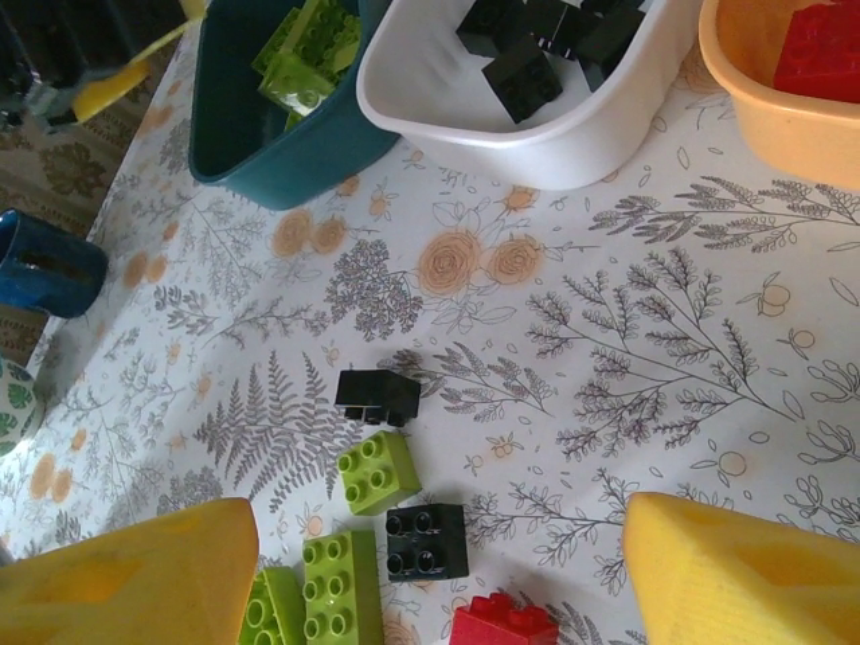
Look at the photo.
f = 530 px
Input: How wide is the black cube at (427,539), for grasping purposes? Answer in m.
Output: 0.036 metres.
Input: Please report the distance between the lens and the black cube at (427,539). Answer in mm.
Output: 231 millimetres.
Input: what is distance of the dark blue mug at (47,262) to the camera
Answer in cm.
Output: 48.4 centimetres.
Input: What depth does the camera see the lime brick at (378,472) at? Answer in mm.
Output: 254 millimetres.
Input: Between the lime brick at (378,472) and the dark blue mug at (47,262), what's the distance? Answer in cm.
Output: 42.5 centimetres.
